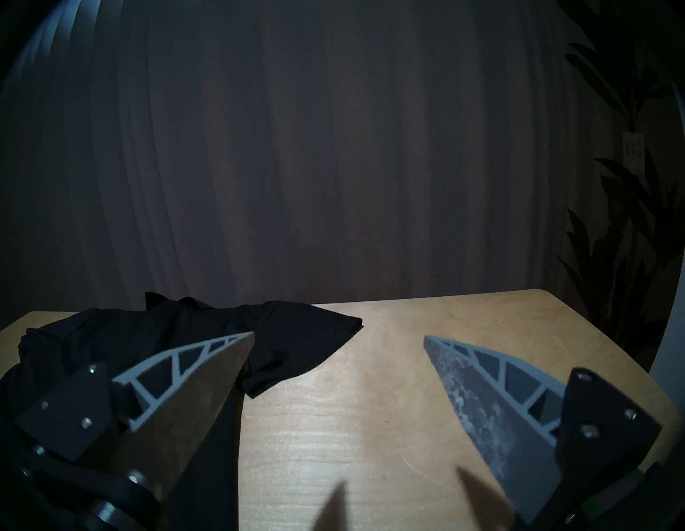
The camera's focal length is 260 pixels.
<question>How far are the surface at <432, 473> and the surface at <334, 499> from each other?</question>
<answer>Around 7.1 centimetres.</answer>
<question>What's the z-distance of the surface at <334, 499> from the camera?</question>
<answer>Around 15.3 centimetres.</answer>
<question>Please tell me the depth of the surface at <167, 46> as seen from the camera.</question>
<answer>Around 80.7 centimetres.</answer>
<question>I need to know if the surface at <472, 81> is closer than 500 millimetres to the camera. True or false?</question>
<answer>False.</answer>
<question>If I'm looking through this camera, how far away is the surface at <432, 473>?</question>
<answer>Around 16.2 centimetres.</answer>
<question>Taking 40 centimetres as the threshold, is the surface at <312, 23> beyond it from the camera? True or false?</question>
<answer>True.</answer>
